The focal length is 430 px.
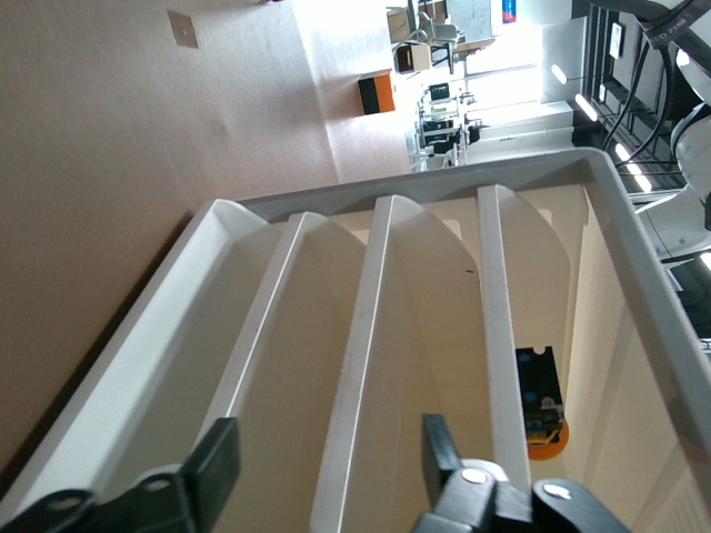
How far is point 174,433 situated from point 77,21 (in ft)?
0.802

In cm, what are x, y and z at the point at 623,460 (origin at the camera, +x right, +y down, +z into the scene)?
(14.4, 10.3, 23.1)

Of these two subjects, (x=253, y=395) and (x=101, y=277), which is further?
(x=101, y=277)

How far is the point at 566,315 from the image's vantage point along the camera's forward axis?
1.098 ft

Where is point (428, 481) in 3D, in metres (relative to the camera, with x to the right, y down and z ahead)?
(0.023, 0.069, 0.142)

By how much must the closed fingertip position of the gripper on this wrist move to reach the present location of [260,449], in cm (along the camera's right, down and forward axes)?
(-4.0, 2.8, 5.4)

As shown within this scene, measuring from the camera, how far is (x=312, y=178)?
0.580m

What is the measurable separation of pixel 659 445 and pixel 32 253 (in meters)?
0.301

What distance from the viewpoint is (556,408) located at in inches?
8.26

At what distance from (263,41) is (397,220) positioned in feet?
1.042

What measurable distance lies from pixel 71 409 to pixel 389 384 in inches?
6.09

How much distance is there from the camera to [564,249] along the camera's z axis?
0.993ft

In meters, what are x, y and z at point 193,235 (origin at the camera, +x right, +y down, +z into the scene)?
(-0.112, -0.024, 0.292)

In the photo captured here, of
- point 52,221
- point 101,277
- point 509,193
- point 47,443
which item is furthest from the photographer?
point 509,193

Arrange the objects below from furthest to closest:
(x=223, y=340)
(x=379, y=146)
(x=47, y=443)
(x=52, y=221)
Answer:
(x=379, y=146) → (x=223, y=340) → (x=52, y=221) → (x=47, y=443)

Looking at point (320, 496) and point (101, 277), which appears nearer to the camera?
point (320, 496)

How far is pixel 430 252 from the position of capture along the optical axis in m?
0.281

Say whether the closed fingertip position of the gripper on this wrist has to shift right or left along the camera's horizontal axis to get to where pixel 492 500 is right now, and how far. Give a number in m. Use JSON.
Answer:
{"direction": "right", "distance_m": 0.043}

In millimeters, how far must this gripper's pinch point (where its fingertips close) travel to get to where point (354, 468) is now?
19

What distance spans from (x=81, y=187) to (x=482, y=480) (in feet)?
0.811

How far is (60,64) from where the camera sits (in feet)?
0.758

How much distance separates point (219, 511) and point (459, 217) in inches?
8.81

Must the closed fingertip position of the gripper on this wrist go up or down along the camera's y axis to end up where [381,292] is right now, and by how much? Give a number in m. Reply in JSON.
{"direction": "up", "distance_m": 0.051}

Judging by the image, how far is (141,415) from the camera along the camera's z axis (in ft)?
0.785

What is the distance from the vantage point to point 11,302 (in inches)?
7.77

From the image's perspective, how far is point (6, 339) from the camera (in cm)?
19.4

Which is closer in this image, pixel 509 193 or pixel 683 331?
pixel 683 331
